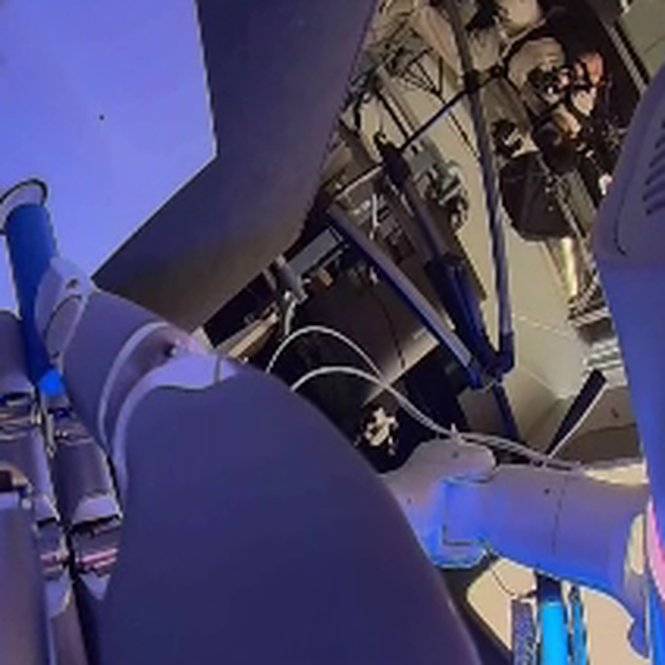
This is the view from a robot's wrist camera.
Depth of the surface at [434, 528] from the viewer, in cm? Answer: About 46.5 cm.
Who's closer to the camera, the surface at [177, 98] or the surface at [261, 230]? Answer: The surface at [177, 98].
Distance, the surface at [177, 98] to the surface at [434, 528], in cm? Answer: About 43.0 cm.
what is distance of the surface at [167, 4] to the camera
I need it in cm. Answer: About 12.2 cm.
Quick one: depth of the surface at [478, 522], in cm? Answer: About 46.5 cm.
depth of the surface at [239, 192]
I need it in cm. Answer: About 32.2 cm.
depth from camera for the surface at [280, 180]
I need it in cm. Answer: About 38.0 cm.
